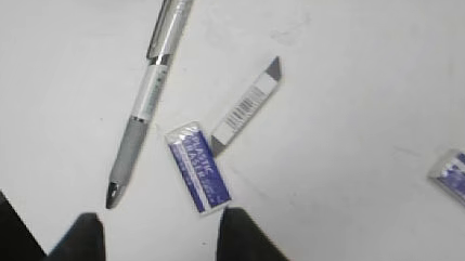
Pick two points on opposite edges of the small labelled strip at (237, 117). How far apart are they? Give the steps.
Actual size ~ 6.0 cm
Edge pixels: (211, 149), (281, 67)
Size in pixels = sqrt((281 - 211)**2 + (149 - 67)**2) = 108 px
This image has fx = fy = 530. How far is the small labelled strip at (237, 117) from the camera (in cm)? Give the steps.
Depth = focal length * actual size / size in pixels = 530 * 6.0 / 108 = 29.4 cm
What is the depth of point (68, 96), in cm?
30.4
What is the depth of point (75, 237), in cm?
10.2
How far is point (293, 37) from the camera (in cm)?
29.5
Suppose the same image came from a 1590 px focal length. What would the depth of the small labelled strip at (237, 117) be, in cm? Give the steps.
Depth = focal length * actual size / size in pixels = 1590 * 6.0 / 108 = 88.3 cm
